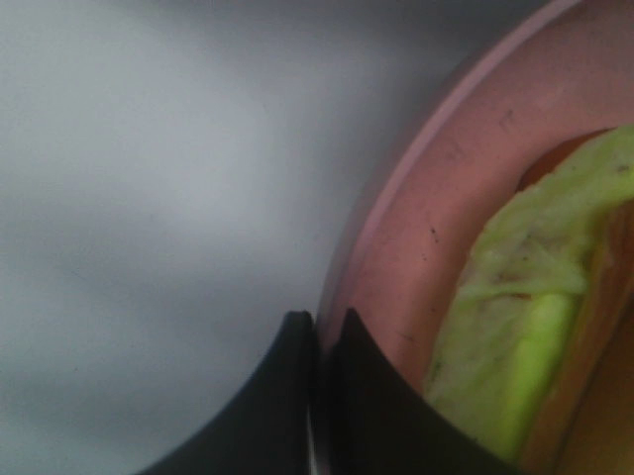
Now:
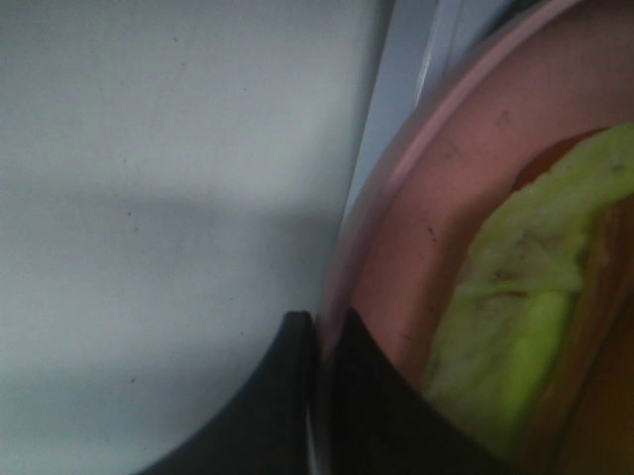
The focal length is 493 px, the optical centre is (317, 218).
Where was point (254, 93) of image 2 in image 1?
hidden
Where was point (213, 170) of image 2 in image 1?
hidden
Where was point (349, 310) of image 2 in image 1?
on the gripper
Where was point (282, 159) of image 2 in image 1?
hidden
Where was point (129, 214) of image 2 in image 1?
hidden
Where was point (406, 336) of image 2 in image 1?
moved
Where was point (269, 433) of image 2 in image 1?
on the gripper
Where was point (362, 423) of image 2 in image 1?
on the gripper
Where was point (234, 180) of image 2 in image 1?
hidden
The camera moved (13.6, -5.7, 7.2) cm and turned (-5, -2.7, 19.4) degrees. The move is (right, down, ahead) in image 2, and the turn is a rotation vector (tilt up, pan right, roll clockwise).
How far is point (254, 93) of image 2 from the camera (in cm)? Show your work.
Same point in image 1: hidden, so can't triangulate
Estimated depth ≈ 18.3 cm
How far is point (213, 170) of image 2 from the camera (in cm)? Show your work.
Same point in image 1: hidden, so can't triangulate
Estimated depth ≈ 18.3 cm
